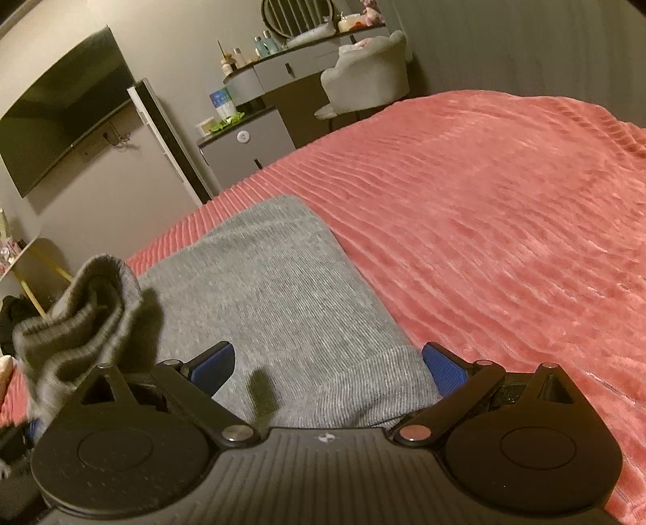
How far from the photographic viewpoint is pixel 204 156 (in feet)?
3.860

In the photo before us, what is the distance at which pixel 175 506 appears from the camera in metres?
0.035

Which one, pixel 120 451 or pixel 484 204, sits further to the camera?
pixel 484 204

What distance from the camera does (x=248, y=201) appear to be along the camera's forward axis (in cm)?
41.1

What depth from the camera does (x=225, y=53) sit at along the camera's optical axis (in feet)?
3.978

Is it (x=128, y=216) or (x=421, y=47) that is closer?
(x=421, y=47)

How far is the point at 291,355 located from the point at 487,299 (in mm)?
122

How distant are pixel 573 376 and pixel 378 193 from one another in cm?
24.1

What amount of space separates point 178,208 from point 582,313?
1.887m

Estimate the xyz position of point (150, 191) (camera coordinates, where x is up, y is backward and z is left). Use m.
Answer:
(0.501, -1.513, 1.061)

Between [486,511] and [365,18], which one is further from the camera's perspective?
[365,18]

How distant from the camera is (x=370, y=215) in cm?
27.1

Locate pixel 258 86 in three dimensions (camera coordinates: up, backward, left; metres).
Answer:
(0.840, -1.125, 0.315)

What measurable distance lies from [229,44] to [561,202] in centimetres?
170.2

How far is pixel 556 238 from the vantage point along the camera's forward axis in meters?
0.173

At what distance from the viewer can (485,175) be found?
0.255 m

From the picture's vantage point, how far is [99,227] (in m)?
1.446
